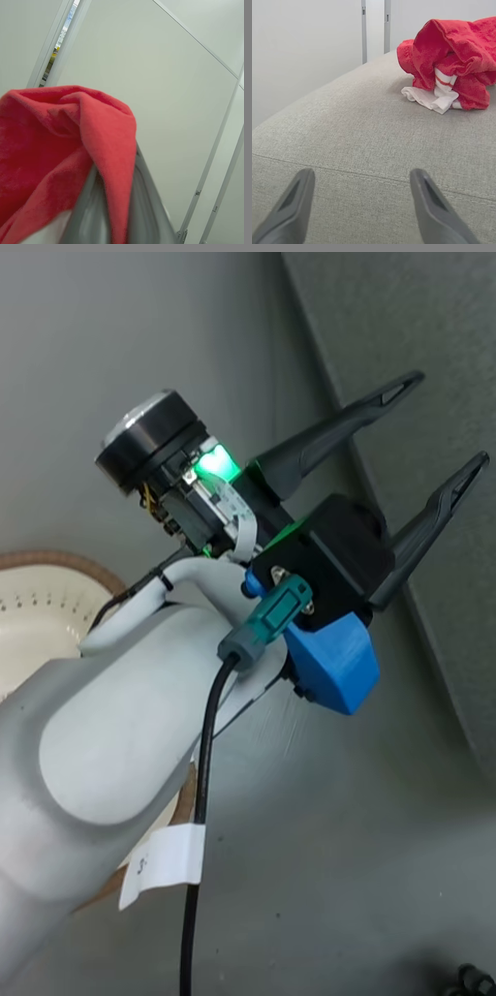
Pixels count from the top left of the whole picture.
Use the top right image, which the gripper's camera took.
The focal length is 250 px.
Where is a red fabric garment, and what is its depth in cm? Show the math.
Location: (467, 54)
Opposite edges: (466, 21), (471, 108)
Span in the image = sqrt((471 - 466)^2 + (108 - 21)^2) = 87 px
Real span: about 10.7 cm
Distance from the camera = focal length * real span / span in the image = 250 * 10.7 / 87 = 30.7 cm
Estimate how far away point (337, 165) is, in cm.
26.8
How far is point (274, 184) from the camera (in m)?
0.286
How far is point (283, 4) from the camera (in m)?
0.733
